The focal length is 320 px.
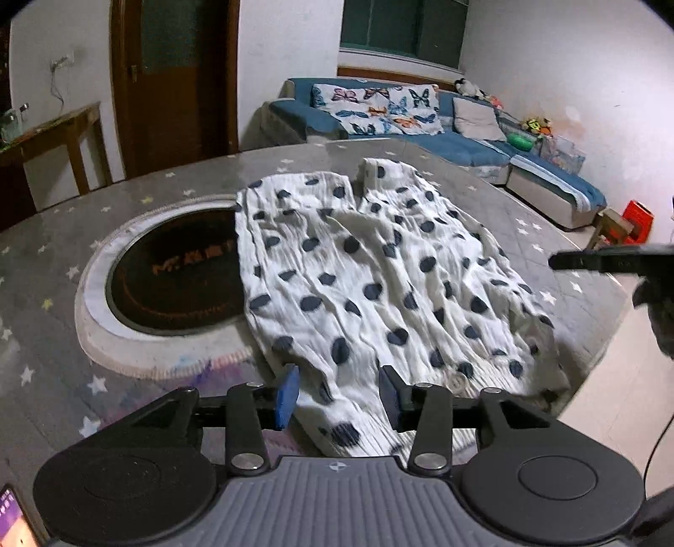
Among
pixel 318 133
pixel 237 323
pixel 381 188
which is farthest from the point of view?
pixel 318 133

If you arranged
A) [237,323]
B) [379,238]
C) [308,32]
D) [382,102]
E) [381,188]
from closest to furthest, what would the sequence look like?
[237,323] → [379,238] → [381,188] → [308,32] → [382,102]

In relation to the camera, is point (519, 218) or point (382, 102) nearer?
point (519, 218)

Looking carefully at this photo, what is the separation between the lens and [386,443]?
0.619ft

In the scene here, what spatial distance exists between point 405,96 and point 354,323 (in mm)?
2458

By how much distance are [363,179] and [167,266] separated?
319mm

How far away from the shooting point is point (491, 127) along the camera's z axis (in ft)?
7.989

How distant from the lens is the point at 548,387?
0.225 metres

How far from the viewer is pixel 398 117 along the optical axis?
2.076m

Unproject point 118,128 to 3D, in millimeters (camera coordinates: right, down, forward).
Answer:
(-1460, -1111, 1467)

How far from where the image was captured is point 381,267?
314 mm

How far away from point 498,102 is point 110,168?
3.633m

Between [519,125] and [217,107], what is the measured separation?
2774 mm

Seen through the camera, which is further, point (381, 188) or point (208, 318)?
point (381, 188)

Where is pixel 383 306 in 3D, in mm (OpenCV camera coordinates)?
(41, 9, 286)

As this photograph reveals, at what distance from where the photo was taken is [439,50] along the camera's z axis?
8.697 ft

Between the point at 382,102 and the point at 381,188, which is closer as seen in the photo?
the point at 381,188

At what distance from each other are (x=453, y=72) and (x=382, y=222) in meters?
3.652

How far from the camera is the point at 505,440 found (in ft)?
0.205

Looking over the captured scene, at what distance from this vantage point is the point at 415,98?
6.882ft

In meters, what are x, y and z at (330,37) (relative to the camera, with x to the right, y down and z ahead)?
(-0.062, -1.896, 1.707)

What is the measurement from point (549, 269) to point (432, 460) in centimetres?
43.6

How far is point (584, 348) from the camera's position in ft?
0.906
